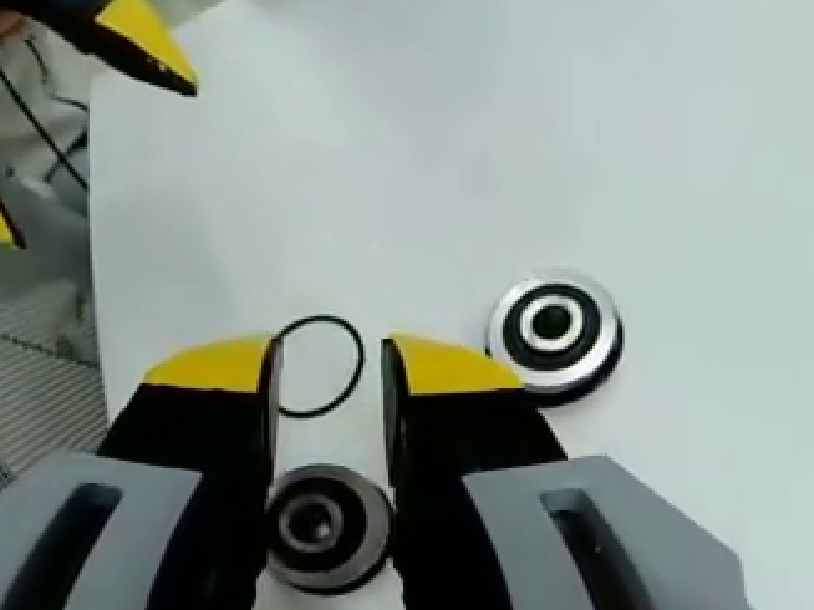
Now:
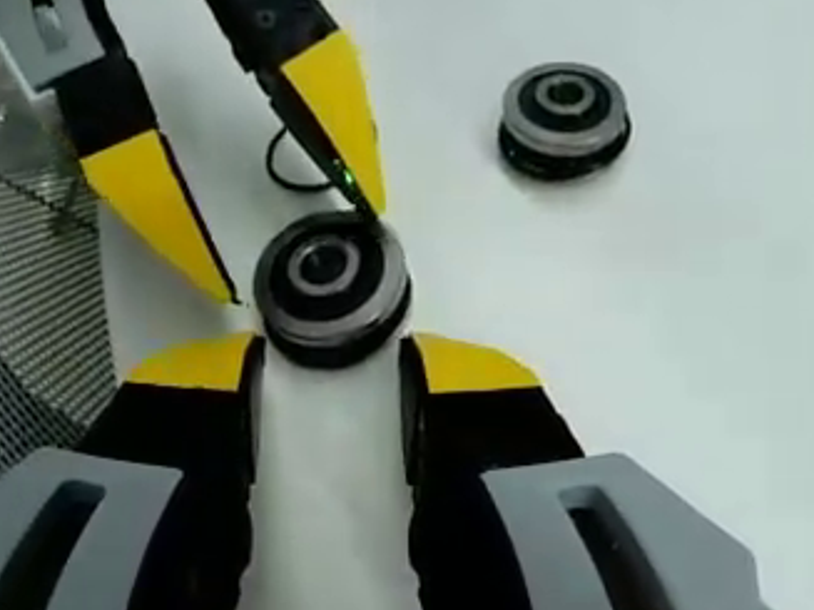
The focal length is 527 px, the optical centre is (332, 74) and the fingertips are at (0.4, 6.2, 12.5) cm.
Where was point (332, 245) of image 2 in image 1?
[318, 502]
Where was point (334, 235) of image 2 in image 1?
[321, 492]
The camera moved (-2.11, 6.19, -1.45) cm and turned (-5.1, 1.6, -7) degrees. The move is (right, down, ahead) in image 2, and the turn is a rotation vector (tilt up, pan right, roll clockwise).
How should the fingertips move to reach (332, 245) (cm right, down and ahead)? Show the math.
In image 1: (318, 502)
Lens distortion: too large to triangulate
Depth by eye ≈ 13.5 cm
Right of the camera = (x - centre x) · depth / focal length = (332 - 332) · 13.5 / 527 = 0.0 cm
Down from the camera = (y - centre y) · depth / focal length = (245 - 74) · 13.5 / 527 = 4.4 cm
From the fingertips = (right, down, depth) - fingertips = (0.0, 4.4, 13.5) - (0.4, 6.2, 12.5) = (-0.4, -1.8, 1.0) cm
Would closing now pinch that exact spot? maybe
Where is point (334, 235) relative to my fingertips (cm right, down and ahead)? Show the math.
In image 1: (321, 492)
Lens distortion: too large to triangulate
Depth by eye ≈ 13.8 cm
Right of the camera = (x - centre x) · depth / focal length = (334 - 332) · 13.8 / 527 = 0.1 cm
Down from the camera = (y - centre y) · depth / focal length = (235 - 74) · 13.8 / 527 = 4.2 cm
From the fingertips = (right, down, depth) - fingertips = (0.1, 4.2, 13.8) - (0.4, 6.2, 12.5) = (-0.3, -2.0, 1.3) cm
Would closing now pinch that exact spot? no
